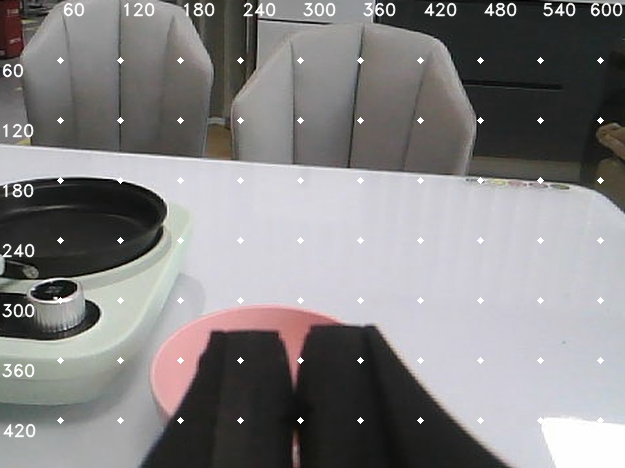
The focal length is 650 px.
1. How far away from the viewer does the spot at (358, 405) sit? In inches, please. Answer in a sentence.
The spot at (358, 405) appears at a camera distance of 3.6 inches.
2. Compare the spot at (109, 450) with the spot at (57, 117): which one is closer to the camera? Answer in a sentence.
For the spot at (109, 450) versus the spot at (57, 117), closer to the camera is the spot at (109, 450).
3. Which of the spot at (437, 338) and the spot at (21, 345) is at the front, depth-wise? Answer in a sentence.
Of the spot at (437, 338) and the spot at (21, 345), the camera is closer to the spot at (21, 345).
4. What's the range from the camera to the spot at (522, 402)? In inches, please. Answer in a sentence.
The spot at (522, 402) is at a depth of 17.8 inches.
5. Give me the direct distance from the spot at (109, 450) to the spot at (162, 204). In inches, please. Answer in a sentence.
The estimated distance from the spot at (162, 204) to the spot at (109, 450) is 8.2 inches.
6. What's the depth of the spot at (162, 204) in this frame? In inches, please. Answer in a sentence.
The spot at (162, 204) lies at roughly 20.7 inches from the camera.
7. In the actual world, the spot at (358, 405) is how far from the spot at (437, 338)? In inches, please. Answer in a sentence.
In the real scene, the spot at (358, 405) and the spot at (437, 338) are separated by 17.2 inches, point to point.
